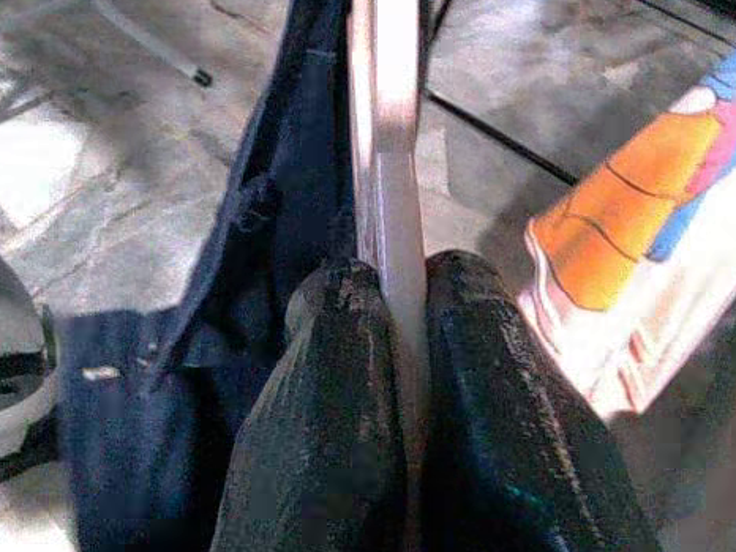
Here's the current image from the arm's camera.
Operator: If I'm looking through this camera, how far away is the point at x=289, y=163? A rough figure will do. Tell me briefly.
Robot: Somewhere near 16 centimeters.
Operator: What's the camera's distance to the point at x=152, y=114? A rough figure will do. Tell me briefly.
Robot: 98 centimeters.
Operator: How do the point at x=111, y=361 and the point at x=414, y=456 compare, which is closer to the camera? Tell me briefly.
Robot: Looks like the point at x=414, y=456.
Operator: How far is the point at x=11, y=511 from where the picture was taken? A rough figure will do. Tell me briefly.
Robot: 71 centimeters, roughly.
Operator: In this picture, how far from the camera is the point at x=518, y=322? A rough figure will do. Tell me briefly.
Robot: Close to 7 centimeters.
Operator: Compute the norm of the vector from the point at x=111, y=361 to the point at x=518, y=322. A rough figure will do. Tell me briefly.
Robot: The distance is about 19 centimeters.
Operator: What is the distance between the camera and the point at x=202, y=316? A rough figure will do. Tell me briefly.
Robot: Approximately 19 centimeters.
Operator: need distance the point at x=11, y=511 to the point at x=414, y=456
A rough figure will do. Tell me briefly.
Robot: I'd say 79 centimeters.
